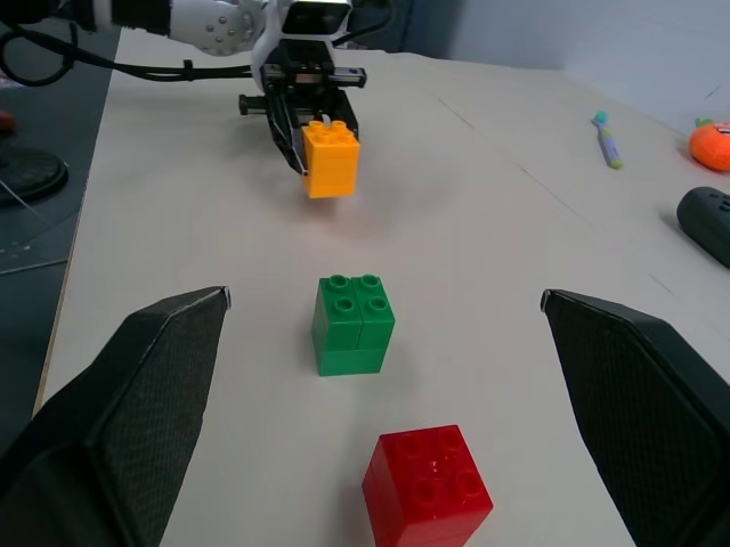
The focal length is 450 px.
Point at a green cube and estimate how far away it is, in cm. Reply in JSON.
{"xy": [379, 319], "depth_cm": 20.2}
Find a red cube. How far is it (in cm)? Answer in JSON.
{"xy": [427, 496], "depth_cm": 14.2}
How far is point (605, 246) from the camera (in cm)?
36.6
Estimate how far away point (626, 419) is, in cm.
7.1
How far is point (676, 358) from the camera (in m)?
0.07
